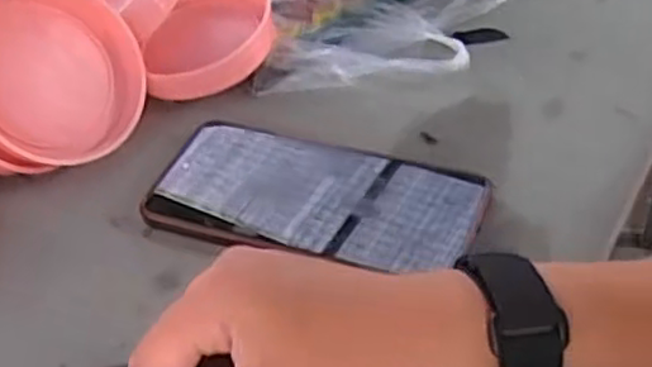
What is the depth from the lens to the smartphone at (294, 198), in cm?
42.5
